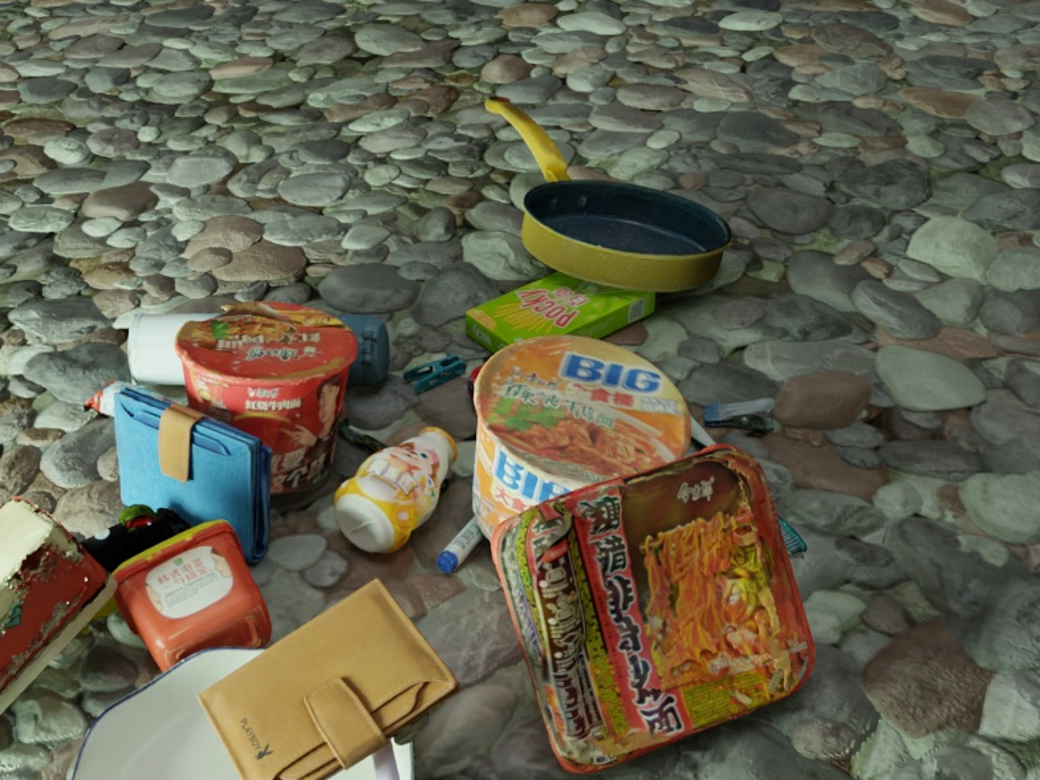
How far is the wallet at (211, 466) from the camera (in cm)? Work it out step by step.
Opposite edges: (122, 388), (260, 560)
Real span across the view ≈ 16.3 cm
Apparent span = √((260 − 122)² + (560 − 388)²) = 221 px
Focal length ≈ 1220 px
Depth = focal length × real span ÷ apparent span = 1220 × 16.3 ÷ 221 = 90.0 cm
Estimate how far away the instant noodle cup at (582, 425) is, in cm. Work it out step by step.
Opposite edges: (476, 435), (693, 435)
Real span across the view ≈ 15.4 cm
Apparent span = 693 − 476 = 217 px
Depth = focal length × real span ÷ apparent span = 1220 × 15.4 ÷ 217 = 86.6 cm
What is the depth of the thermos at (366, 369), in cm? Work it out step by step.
Opposite edges: (127, 349), (390, 349)
Real span across the view ≈ 22.7 cm
Apparent span = 390 − 127 = 263 px
Depth = focal length × real span ÷ apparent span = 1220 × 22.7 ÷ 263 = 105.3 cm
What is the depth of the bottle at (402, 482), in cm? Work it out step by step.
Opposite edges: (449, 434), (348, 540)
Real span across the view ≈ 10.9 cm
Apparent span = √((449 − 348)² + (540 − 434)²) = 146 px
Depth = focal length × real span ÷ apparent span = 1220 × 10.9 ÷ 146 = 91.1 cm
